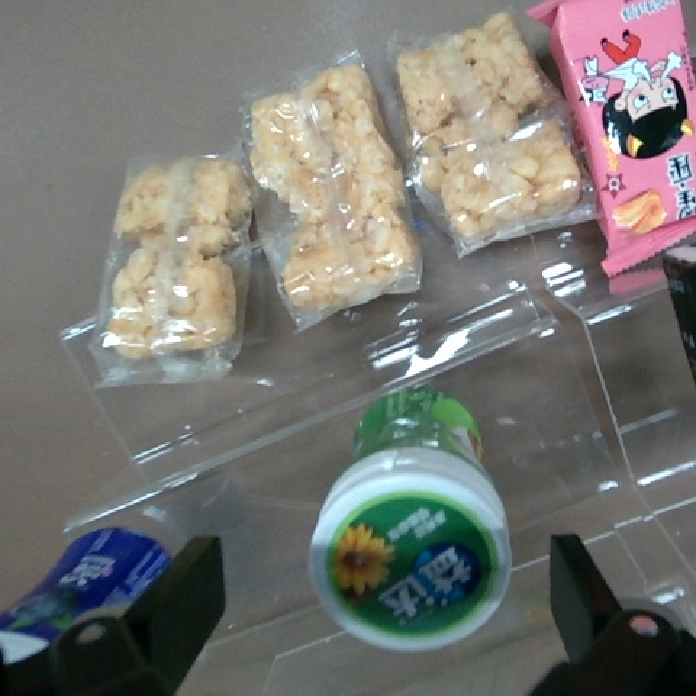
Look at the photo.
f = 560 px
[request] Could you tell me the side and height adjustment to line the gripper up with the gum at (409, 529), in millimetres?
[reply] right 5 millimetres, up 7 millimetres
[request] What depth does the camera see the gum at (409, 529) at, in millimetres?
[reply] 146 millimetres
